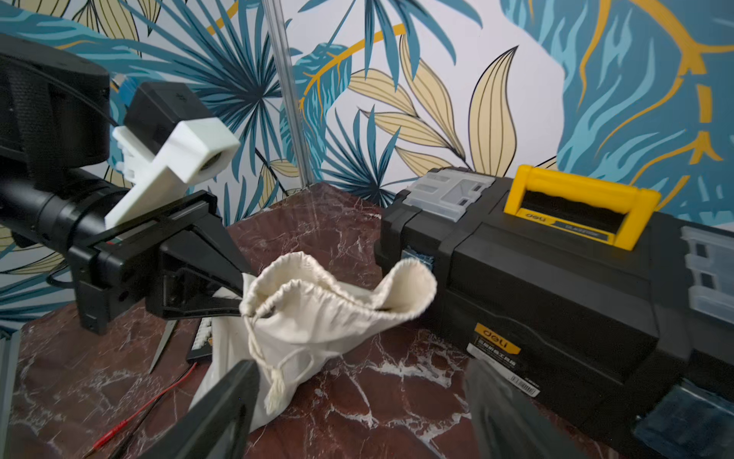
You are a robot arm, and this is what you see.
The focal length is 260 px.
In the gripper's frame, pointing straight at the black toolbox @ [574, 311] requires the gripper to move down.
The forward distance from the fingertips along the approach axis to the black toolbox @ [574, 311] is 0.12 m.
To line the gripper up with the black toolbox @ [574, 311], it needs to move 0.19 m to the right.
